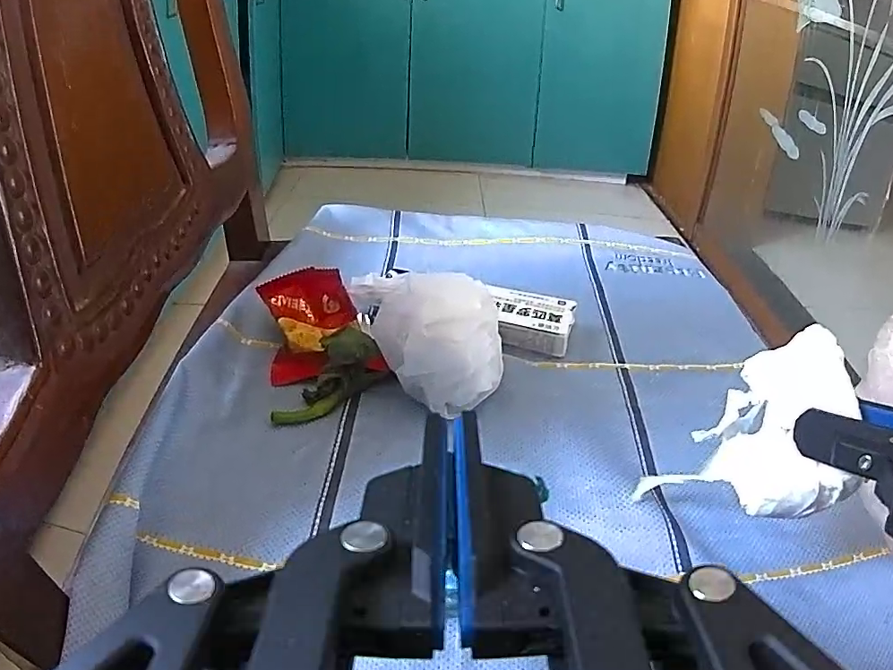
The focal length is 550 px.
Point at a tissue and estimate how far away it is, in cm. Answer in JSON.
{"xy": [781, 433], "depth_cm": 17.6}
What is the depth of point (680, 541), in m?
0.223
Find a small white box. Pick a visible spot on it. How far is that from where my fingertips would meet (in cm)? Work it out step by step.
Where the fingertips would meet: pixel (445, 435), depth ≈ 13.1 cm
Small white box: pixel (531, 321), depth ≈ 34.7 cm
Forward = object depth − fingertip depth = 34.7 − 13.1 = 21.6 cm
Right of the fingertips ≈ 5.4 cm
Down from the fingertips ≈ -1.6 cm
Total distance = √(forward² + right² + down²) = √(21.6² + 5.4² + (-1.6)²) = 22.3 cm
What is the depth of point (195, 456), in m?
0.262
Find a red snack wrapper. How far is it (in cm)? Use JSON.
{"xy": [303, 316], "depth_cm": 34.6}
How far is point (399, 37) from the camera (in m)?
1.626
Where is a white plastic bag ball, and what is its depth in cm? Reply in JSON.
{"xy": [442, 343], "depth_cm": 27.5}
